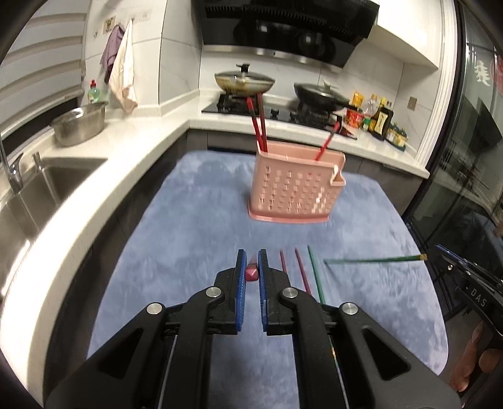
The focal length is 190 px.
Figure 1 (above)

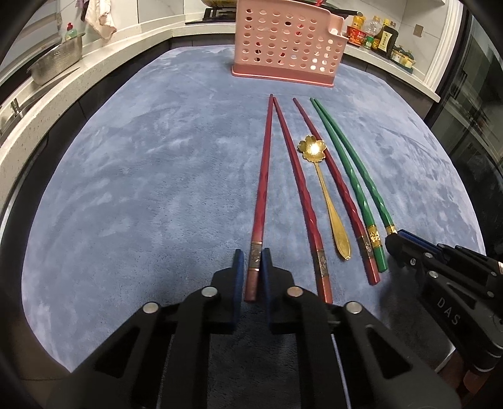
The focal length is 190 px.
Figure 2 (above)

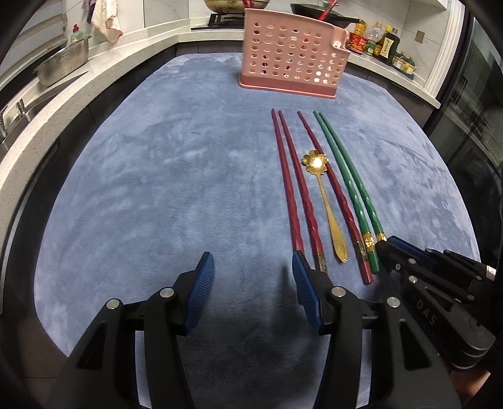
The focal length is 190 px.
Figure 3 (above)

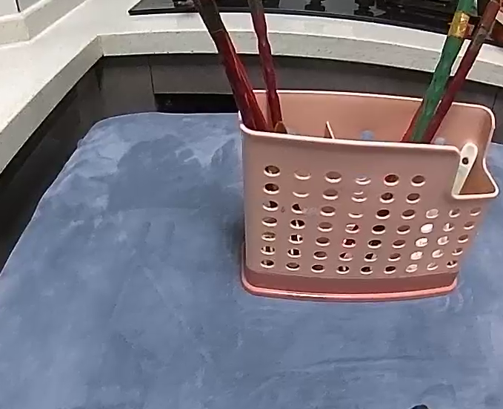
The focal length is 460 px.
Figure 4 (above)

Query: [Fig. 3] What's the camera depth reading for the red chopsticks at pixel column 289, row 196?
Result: The red chopsticks at pixel column 289, row 196 sits about 17.4 cm away.
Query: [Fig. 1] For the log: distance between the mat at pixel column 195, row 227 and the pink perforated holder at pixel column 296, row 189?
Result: roughly 20.5 cm
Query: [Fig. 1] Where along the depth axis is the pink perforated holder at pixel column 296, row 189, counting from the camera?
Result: The depth is 35.2 cm.
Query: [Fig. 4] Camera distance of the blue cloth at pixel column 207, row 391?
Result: Roughly 29.3 cm.
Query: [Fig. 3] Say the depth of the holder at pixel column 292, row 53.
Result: Roughly 23.4 cm.
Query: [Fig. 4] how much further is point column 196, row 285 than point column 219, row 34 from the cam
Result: Approximately 13.1 cm.
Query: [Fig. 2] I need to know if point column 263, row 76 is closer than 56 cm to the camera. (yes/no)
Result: Yes.
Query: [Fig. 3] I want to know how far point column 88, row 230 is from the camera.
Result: 13.8 cm.
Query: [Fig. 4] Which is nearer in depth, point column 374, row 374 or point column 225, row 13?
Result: Point column 374, row 374 is closer.
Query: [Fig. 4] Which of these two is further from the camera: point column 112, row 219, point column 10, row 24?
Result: Point column 10, row 24, I'd say.
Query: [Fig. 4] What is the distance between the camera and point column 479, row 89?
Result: Its depth is about 70.3 cm.
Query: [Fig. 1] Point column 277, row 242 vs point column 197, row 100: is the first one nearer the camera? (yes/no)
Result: Yes.
